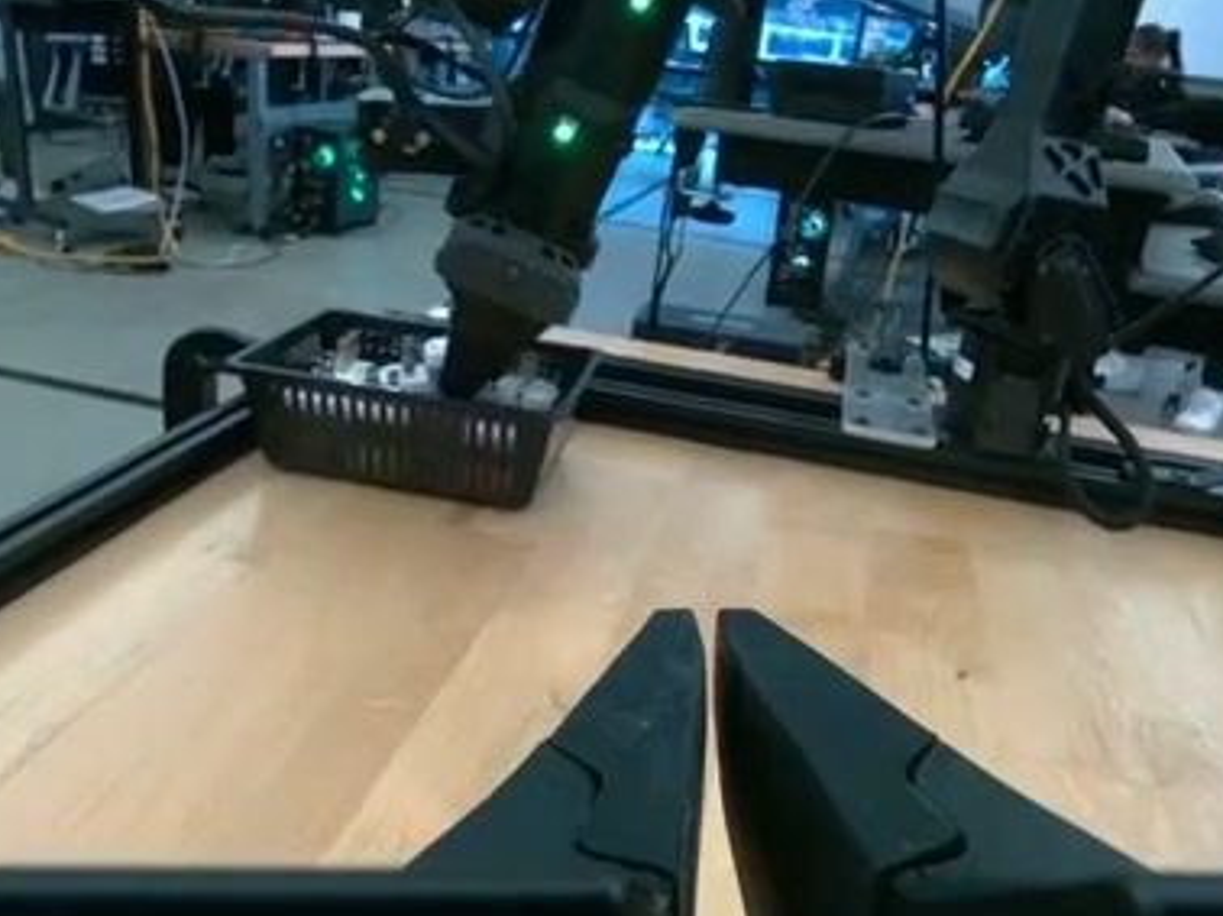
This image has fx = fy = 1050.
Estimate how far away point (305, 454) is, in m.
0.48
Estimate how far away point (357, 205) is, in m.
4.60
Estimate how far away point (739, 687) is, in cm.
9.0
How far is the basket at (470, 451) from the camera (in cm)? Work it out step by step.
Actual size ≈ 14.9 cm
Edges: (244, 380), (567, 433)
Size in the image = √((567 - 244)² + (433 - 380)²) = 327 px
Distance from the camera = focal length · actual size / size in the image = 1050 · 14.9 / 327 = 47.8 cm
